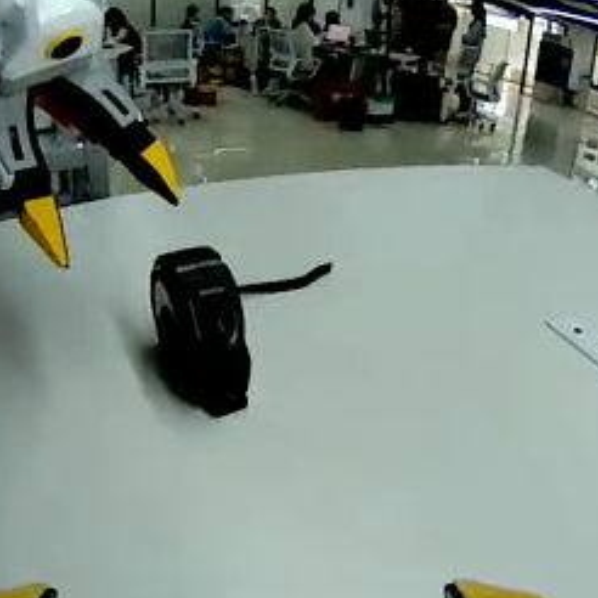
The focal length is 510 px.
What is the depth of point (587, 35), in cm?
450.2
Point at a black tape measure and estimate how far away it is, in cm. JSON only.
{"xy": [193, 292], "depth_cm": 30.7}
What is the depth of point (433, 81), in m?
4.480
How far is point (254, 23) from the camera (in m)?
5.217
